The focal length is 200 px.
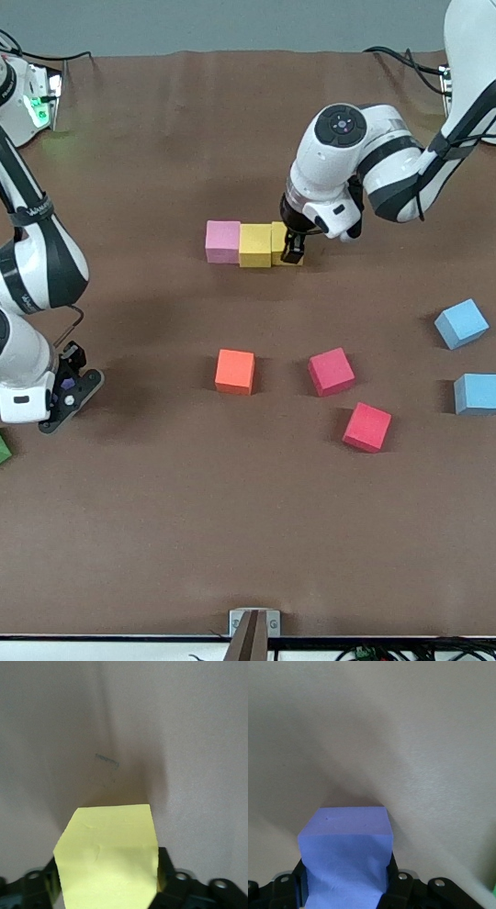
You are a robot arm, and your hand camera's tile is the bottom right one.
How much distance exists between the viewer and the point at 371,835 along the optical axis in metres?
0.122

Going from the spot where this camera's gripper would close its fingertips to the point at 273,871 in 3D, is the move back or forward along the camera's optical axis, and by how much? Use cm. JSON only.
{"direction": "forward", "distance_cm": 2.5}

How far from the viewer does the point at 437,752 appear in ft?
0.550

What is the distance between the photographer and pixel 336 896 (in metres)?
0.128

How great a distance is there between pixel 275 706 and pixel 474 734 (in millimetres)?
163

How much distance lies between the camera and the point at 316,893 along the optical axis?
128 mm

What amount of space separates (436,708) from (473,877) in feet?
0.516

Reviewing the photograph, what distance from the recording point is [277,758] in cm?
16.6

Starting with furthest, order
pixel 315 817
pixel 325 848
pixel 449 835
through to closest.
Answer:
pixel 449 835, pixel 315 817, pixel 325 848

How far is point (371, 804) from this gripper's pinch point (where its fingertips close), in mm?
49

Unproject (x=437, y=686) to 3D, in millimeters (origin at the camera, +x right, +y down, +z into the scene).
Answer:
(51, -76, 158)

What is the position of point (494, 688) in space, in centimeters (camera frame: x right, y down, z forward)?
(9.5, -7.5, 15.9)

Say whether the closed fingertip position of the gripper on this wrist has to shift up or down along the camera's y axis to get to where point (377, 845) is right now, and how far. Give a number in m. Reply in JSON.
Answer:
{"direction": "up", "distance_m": 0.023}

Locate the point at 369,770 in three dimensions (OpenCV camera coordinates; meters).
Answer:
(-0.002, -0.012, 0.170)

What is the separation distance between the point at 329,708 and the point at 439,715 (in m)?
0.088

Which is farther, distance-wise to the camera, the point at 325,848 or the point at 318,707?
the point at 318,707

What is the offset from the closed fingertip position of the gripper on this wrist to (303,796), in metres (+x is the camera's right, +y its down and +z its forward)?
(-0.041, -0.050, 0.010)

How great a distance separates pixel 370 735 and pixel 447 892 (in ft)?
0.394

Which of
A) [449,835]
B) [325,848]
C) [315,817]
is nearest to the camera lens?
[325,848]

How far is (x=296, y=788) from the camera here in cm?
17.2

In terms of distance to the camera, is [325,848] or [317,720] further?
[317,720]

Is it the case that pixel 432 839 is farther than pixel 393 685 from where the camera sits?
Yes

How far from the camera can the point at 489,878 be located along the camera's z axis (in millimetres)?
192

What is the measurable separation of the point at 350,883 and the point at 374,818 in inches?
1.81

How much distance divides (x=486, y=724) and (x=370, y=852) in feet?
0.445

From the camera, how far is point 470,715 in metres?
0.162

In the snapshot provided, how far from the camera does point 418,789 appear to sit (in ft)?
0.570
